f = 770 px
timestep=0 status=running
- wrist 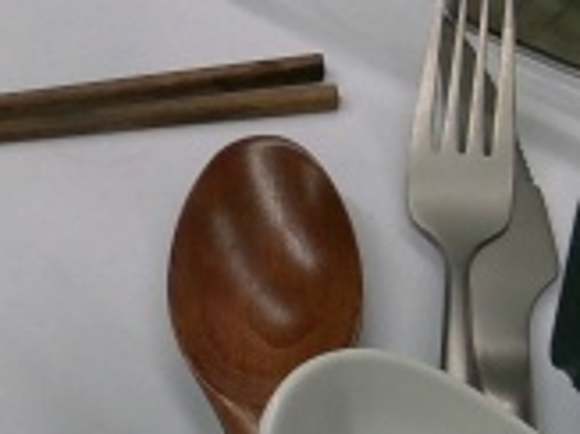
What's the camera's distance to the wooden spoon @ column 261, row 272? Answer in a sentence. From where the picture was taken, the wooden spoon @ column 261, row 272 is about 16.5 centimeters away.
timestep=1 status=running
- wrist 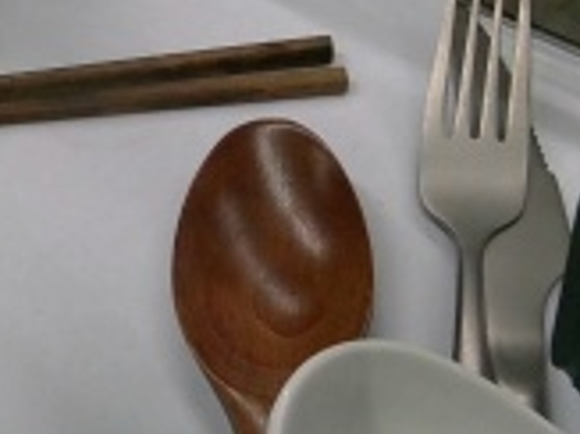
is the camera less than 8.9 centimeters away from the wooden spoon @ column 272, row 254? no
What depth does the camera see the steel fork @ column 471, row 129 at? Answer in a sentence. The estimated depth of the steel fork @ column 471, row 129 from the camera is 19.6 centimeters.
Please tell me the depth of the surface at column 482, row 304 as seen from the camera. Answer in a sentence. The surface at column 482, row 304 is at a depth of 16.6 centimeters.
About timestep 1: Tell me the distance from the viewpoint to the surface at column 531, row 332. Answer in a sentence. The camera is separated from the surface at column 531, row 332 by 16.2 centimeters.
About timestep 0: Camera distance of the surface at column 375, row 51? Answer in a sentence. The distance from the camera to the surface at column 375, row 51 is 22.8 centimeters.
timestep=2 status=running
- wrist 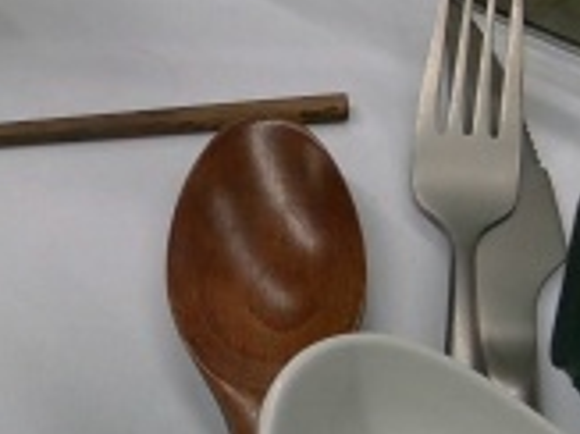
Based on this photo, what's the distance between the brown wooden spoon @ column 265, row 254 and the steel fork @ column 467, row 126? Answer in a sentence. The direct distance between the brown wooden spoon @ column 265, row 254 and the steel fork @ column 467, row 126 works out to 6.6 centimeters.
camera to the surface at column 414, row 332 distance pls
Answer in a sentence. The distance between the lens and the surface at column 414, row 332 is 16.7 centimeters.
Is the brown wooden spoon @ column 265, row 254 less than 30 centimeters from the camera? yes
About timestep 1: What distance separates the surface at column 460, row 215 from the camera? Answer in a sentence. The range from the camera to the surface at column 460, row 215 is 17.9 centimeters.
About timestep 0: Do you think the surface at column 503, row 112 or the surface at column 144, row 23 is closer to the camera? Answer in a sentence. Between the surface at column 503, row 112 and the surface at column 144, row 23, the one more in the foreground is the surface at column 503, row 112.
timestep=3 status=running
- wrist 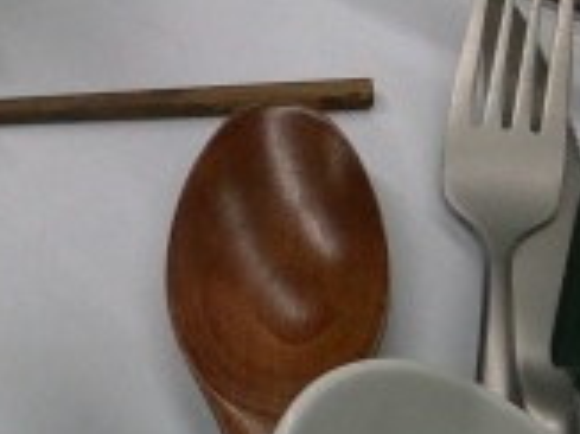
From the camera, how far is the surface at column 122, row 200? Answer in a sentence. In this image, the depth of the surface at column 122, row 200 is roughly 16.7 centimeters.
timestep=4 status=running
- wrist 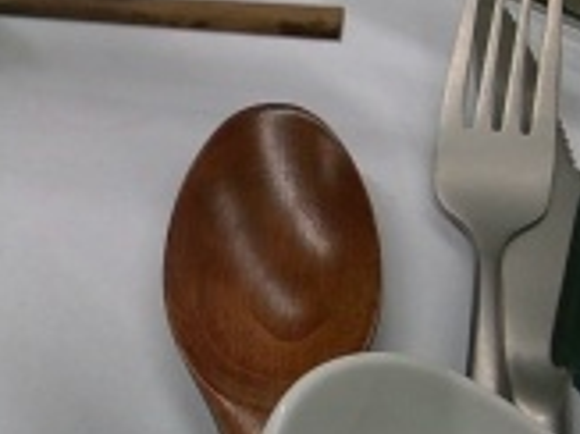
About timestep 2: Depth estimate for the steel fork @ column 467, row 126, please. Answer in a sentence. The picture puts the steel fork @ column 467, row 126 at a depth of 19.6 centimeters.
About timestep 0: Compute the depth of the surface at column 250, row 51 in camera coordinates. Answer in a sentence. The depth of the surface at column 250, row 51 is 22.9 centimeters.
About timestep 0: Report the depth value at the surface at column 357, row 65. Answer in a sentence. The range from the camera to the surface at column 357, row 65 is 22.5 centimeters.
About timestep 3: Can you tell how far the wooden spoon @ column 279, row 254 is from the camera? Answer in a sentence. Relative to the camera, the wooden spoon @ column 279, row 254 sits at a depth of 14.4 centimeters.
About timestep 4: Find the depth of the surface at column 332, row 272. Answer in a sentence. The picture puts the surface at column 332, row 272 at a depth of 14.7 centimeters.
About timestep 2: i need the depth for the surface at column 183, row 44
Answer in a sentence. The distance from the camera to the surface at column 183, row 44 is 22.1 centimeters.
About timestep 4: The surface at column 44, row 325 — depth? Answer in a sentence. The camera sees the surface at column 44, row 325 at a depth of 15.1 centimeters.
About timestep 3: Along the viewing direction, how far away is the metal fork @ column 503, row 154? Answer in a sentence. The distance between the lens and the metal fork @ column 503, row 154 is 16.9 centimeters.
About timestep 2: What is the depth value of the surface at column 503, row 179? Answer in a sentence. Measured from the camera, the surface at column 503, row 179 is 18.4 centimeters away.
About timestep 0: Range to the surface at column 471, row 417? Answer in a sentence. The surface at column 471, row 417 sits 13.8 centimeters from the camera.
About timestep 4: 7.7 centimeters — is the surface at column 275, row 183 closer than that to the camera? no
